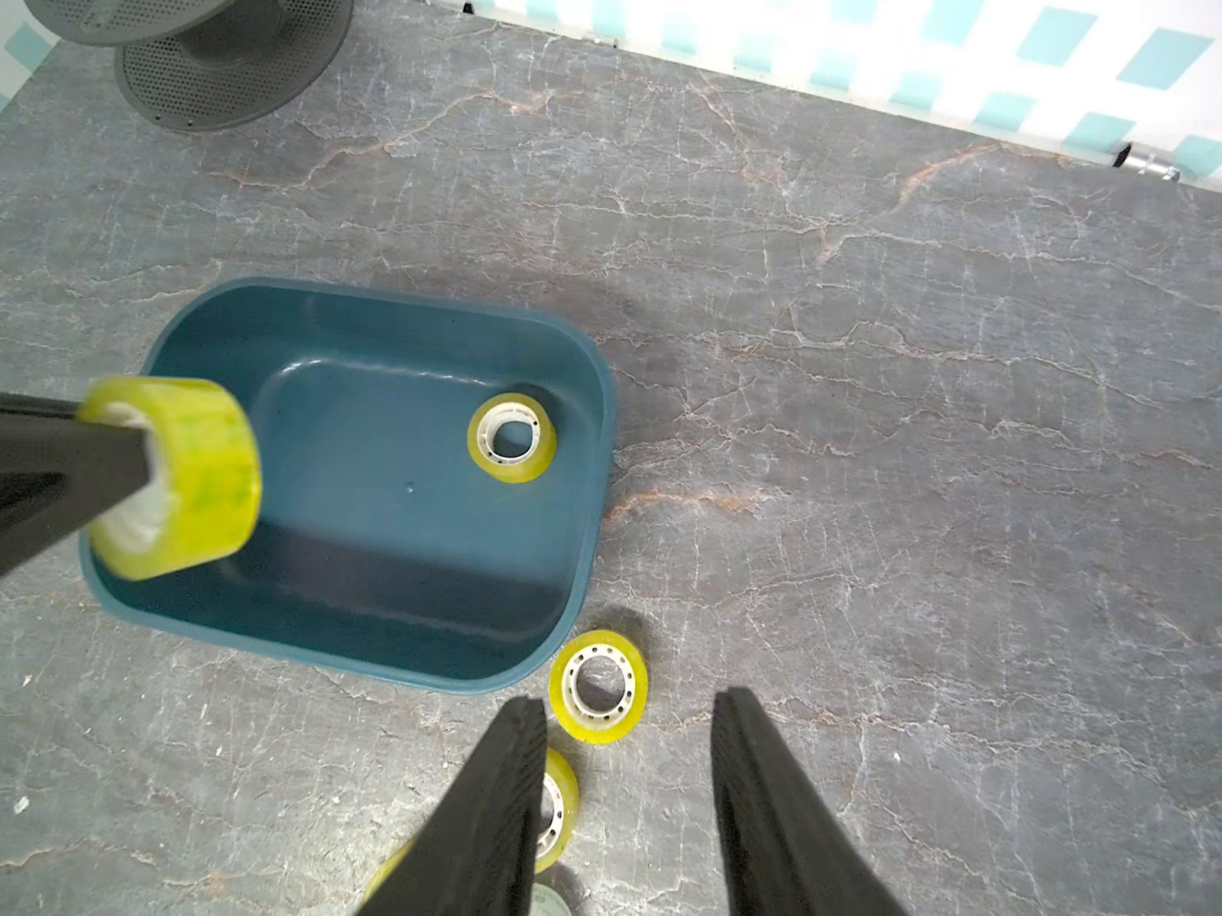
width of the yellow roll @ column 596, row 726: 4.8cm
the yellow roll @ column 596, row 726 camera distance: 24.9cm
